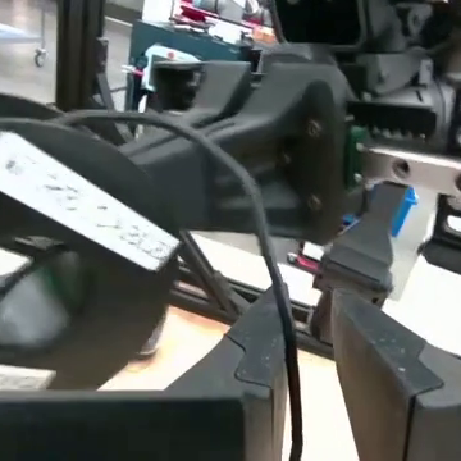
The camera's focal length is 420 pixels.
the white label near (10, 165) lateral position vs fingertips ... Left 53 millimeters.
